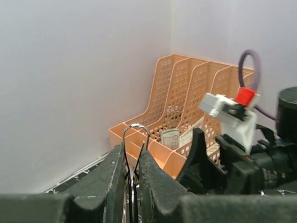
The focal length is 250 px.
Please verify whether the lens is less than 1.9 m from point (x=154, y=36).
Yes
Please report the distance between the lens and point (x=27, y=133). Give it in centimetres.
65.4 cm
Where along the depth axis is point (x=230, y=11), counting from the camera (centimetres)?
72.1 cm
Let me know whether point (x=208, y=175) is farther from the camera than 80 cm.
No
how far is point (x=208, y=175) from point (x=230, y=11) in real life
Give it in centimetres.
53.5 cm
